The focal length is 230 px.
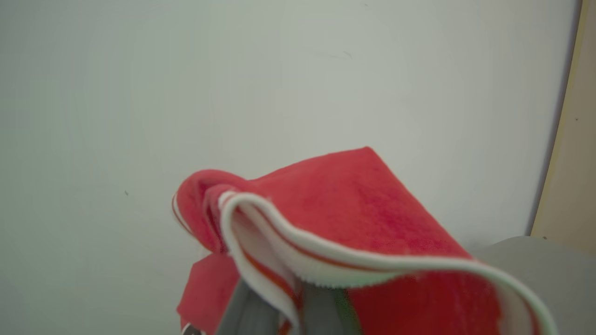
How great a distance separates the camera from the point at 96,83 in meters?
0.332

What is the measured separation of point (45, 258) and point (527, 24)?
3.859 ft

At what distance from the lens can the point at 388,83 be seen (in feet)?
1.592

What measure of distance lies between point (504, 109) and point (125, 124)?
2.757 ft

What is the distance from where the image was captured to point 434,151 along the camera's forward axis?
58.6 centimetres

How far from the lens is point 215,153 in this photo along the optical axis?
1.333ft

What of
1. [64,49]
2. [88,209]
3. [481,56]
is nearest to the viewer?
[64,49]

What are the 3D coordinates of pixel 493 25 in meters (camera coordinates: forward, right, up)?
(0.468, 0.446, 0.359)

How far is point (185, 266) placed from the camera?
44.3 centimetres

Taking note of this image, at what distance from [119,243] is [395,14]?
0.659 m

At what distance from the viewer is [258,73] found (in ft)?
1.291

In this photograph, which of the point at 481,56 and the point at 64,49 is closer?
the point at 64,49

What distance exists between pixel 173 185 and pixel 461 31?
65.9 centimetres

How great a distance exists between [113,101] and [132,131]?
0.166 feet

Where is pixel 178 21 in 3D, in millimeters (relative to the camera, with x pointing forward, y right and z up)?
(341, -180, 257)

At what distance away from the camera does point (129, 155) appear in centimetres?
36.9

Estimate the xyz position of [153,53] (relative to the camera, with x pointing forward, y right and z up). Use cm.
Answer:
(34.4, -21.9, 20.7)

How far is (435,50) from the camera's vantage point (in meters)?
0.457

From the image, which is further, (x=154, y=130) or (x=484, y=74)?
(x=484, y=74)

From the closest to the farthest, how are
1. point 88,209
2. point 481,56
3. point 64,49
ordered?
point 64,49 < point 88,209 < point 481,56

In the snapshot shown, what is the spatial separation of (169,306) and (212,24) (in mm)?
531

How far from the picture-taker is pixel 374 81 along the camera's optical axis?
474mm
